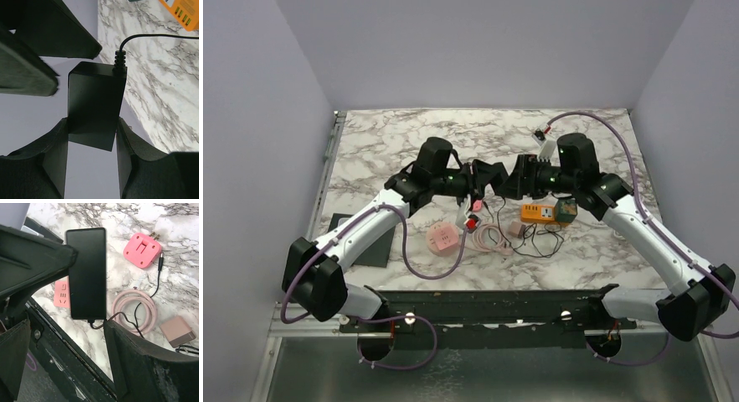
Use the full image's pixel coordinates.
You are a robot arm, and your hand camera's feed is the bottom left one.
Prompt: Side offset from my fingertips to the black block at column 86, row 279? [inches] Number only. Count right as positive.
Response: +0.6

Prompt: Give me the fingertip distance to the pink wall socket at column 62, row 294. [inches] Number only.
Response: 9.1

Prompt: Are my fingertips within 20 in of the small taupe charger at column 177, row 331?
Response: yes

